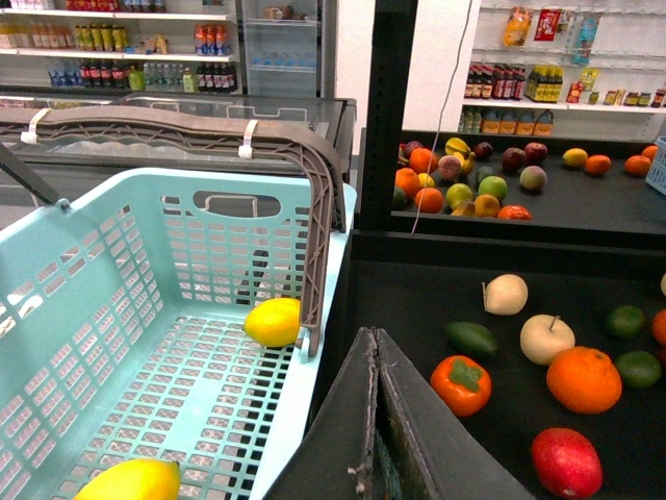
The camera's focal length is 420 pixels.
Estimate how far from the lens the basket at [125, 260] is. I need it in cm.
46.5cm.
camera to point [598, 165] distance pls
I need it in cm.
148.9cm.
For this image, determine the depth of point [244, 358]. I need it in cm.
48.6cm.
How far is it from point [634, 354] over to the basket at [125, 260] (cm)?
78.0cm.
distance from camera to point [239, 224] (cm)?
47.7cm.
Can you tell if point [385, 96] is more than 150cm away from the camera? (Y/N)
N.
